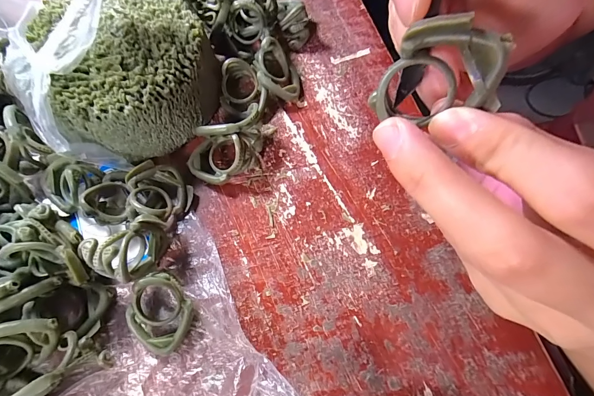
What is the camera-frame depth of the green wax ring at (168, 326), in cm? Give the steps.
Opposite edges: (159, 272), (159, 356)
True span across the view ≈ 3.9 cm
Span in pixels = 356 - 272 = 84 px
Focal length ≈ 320 px
Depth = focal length × true span / span in pixels = 320 × 3.9 / 84 = 14.9 cm
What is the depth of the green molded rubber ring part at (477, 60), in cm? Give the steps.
Opposite edges: (368, 102), (500, 102)
True span across the view ≈ 4.0 cm
Span in pixels = 500 - 368 = 132 px
Depth = focal length × true span / span in pixels = 320 × 4.0 / 132 = 9.7 cm
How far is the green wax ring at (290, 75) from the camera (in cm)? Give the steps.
Opposite edges: (260, 44), (297, 102)
True span across the view ≈ 4.3 cm
Span in pixels = √((297 - 260)² + (102 - 44)²) = 69 px
Depth = focal length × true span / span in pixels = 320 × 4.3 / 69 = 19.9 cm
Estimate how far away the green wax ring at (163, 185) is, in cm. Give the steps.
Opposite edges: (128, 188), (192, 188)
True span across the view ≈ 3.5 cm
Span in pixels = 192 - 128 = 64 px
Depth = focal length × true span / span in pixels = 320 × 3.5 / 64 = 17.5 cm
